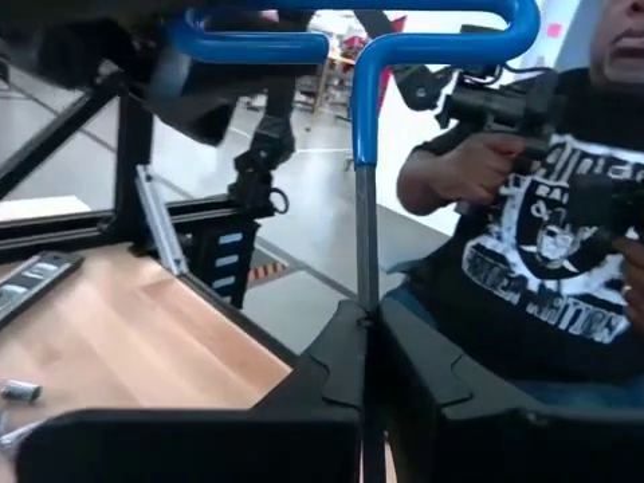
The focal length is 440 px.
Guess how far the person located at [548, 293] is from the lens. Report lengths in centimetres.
roughly 61.0cm

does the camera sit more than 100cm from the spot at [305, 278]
yep

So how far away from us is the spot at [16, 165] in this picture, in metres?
roughly 0.474m

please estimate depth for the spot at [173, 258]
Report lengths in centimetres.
roughly 57.1cm

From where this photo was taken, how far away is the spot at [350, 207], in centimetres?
roughly 348.9cm

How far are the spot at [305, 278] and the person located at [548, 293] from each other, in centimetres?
roughly 169.3cm

